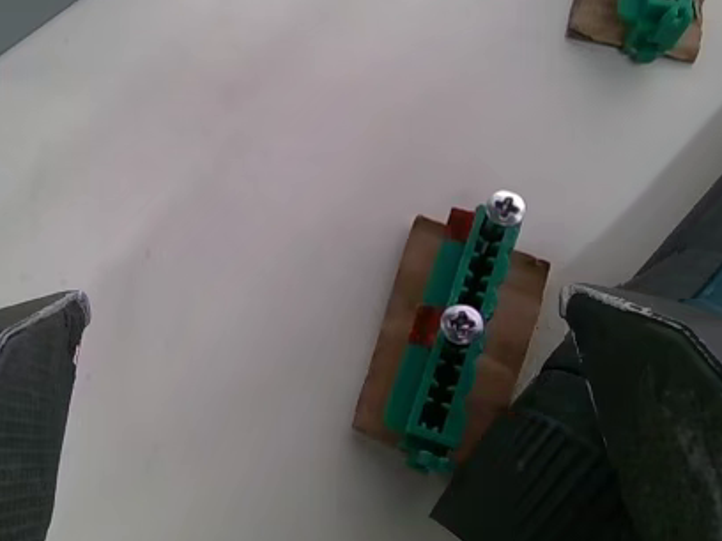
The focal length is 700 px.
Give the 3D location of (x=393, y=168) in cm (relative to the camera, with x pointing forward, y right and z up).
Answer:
(15.2, 0.7, 2.2)

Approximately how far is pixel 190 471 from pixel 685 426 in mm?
88

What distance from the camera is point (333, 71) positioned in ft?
0.519

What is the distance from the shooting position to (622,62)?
16.0 centimetres

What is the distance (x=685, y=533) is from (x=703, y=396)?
0.016m

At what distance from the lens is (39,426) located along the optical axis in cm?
7.9

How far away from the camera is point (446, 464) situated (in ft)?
0.410

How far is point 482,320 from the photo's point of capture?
0.413 ft

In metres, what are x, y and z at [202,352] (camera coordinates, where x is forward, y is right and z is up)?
(0.137, -0.032, -0.017)

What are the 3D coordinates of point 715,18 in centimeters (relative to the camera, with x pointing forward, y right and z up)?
(16.3, 7.9, 5.6)

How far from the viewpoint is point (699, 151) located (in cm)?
15.4

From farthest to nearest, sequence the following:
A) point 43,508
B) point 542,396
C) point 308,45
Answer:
1. point 308,45
2. point 542,396
3. point 43,508

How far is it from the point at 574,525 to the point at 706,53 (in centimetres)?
11.2

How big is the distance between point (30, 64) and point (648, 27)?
139mm

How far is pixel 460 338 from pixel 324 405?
0.032 m

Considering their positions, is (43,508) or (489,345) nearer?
(43,508)

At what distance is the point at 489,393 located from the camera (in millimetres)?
131

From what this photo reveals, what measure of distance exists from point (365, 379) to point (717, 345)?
75mm

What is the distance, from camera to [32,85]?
15.6cm

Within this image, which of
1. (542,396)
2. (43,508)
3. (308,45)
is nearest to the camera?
(43,508)

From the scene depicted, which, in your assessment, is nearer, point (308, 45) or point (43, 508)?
point (43, 508)

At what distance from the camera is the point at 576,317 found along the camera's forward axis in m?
0.107

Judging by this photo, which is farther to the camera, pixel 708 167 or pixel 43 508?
pixel 708 167
